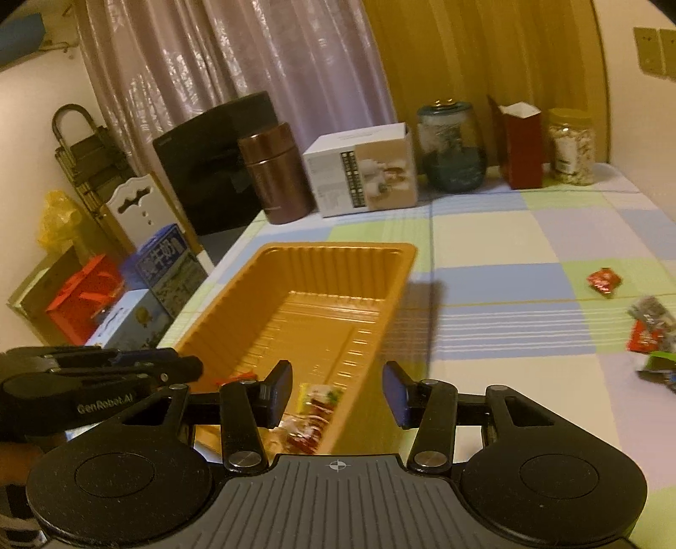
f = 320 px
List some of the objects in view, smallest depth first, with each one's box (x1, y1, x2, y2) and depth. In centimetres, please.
small wrapped candy: [286, 383, 343, 455], 27.1 cm
yellow plastic bin: [176, 243, 417, 454], 39.1 cm
plastic jar of nuts: [549, 108, 595, 185], 39.7 cm
dark red box: [488, 96, 545, 190], 41.5 cm
glass jar: [417, 100, 487, 193], 49.3 cm
white cardboard box: [303, 123, 417, 217], 51.3 cm
brown metal canister: [238, 122, 315, 225], 55.7 cm
blue milk carton box: [87, 289, 172, 351], 73.3 cm
black monitor: [153, 92, 278, 235], 80.6 cm
blue milk carton box: [121, 224, 207, 318], 84.9 cm
white chair: [104, 173, 214, 273], 122.0 cm

